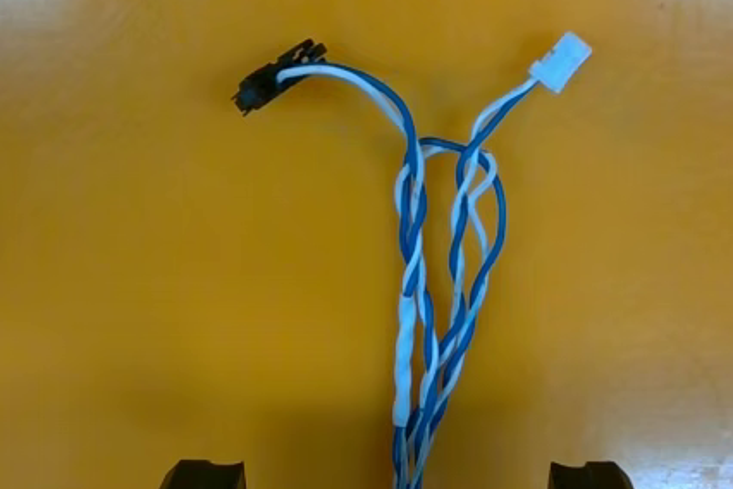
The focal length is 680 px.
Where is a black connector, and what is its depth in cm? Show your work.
Location: (262, 86)
Opposite edges: (237, 103), (322, 46)
Apparent size = √((322 − 237)² + (103 − 46)²) = 102 px
Physical size ≈ 1.5 cm
Distance from the camera = focal length × physical size ÷ apparent size = 680 × 1.5 ÷ 102 = 10.0 cm
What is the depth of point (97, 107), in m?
0.103
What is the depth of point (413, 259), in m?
0.112
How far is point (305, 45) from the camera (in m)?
0.103
